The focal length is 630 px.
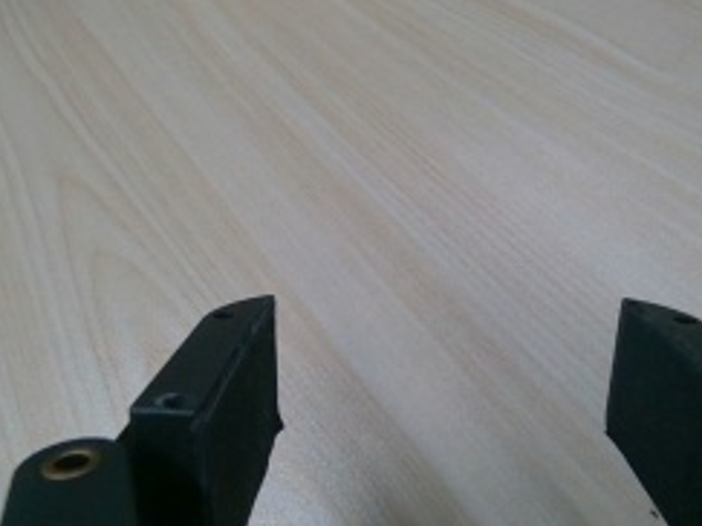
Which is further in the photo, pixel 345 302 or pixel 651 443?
pixel 345 302

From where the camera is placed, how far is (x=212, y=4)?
0.832 feet

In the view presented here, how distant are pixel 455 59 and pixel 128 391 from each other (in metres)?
0.14

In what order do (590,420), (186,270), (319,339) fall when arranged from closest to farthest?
(590,420)
(319,339)
(186,270)

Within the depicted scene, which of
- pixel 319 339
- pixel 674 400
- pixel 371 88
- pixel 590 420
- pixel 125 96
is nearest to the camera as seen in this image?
pixel 674 400

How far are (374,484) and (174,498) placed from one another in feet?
0.21

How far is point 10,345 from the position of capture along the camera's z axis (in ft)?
0.56

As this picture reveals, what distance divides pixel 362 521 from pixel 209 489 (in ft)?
0.20

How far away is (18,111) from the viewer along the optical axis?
9.35 inches

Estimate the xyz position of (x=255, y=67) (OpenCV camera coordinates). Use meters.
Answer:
(-0.032, -0.067, 0.222)

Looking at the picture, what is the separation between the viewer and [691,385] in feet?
0.24

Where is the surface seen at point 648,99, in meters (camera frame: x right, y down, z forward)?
(0.083, -0.045, 0.172)

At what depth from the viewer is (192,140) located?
0.20m

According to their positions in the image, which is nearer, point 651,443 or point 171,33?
point 651,443

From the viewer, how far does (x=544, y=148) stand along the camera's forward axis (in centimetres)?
17.0

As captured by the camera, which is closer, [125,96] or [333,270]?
[333,270]

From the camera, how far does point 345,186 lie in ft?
0.58

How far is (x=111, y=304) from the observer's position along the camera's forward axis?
0.560 ft

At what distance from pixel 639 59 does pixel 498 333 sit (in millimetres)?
101

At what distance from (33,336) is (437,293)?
108 millimetres

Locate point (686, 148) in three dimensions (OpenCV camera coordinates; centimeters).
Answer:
(8.7, -2.9, 15.9)

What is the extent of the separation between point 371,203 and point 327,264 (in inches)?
0.87

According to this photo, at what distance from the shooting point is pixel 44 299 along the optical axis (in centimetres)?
17.7
